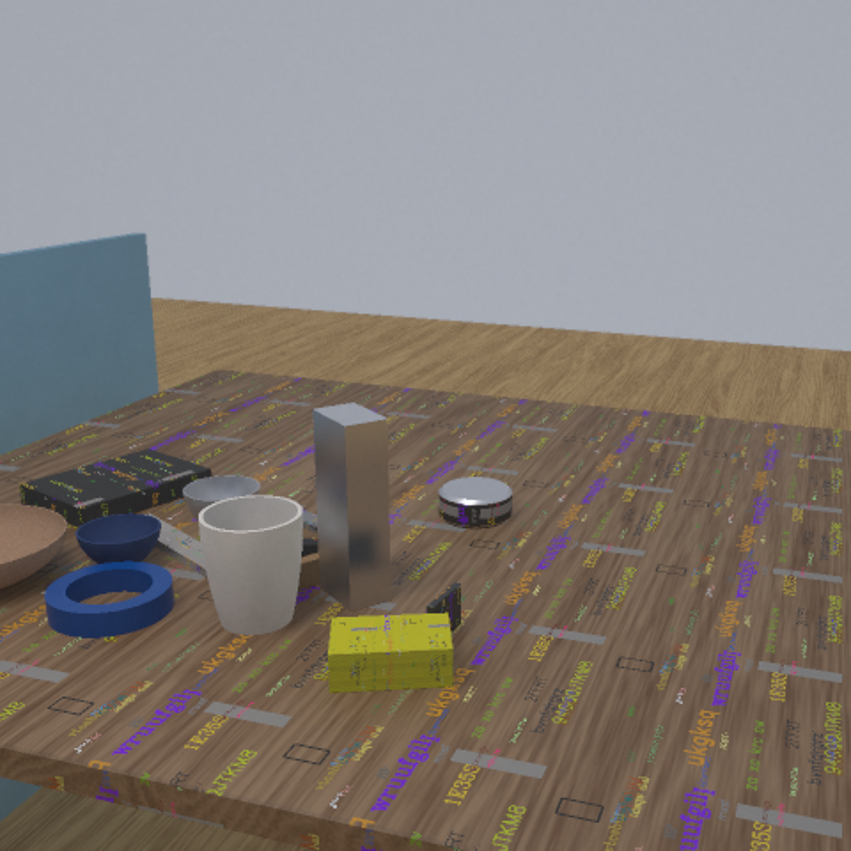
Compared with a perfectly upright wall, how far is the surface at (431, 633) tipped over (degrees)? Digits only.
90
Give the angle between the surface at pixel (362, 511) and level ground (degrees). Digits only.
90
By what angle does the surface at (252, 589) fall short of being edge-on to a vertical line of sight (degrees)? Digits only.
8
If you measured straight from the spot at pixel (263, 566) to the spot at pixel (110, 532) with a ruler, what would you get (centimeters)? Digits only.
28
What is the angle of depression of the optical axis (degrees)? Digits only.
17
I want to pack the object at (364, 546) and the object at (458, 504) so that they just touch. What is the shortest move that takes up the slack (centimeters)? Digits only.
16
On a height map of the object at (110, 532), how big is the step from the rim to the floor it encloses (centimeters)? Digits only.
4
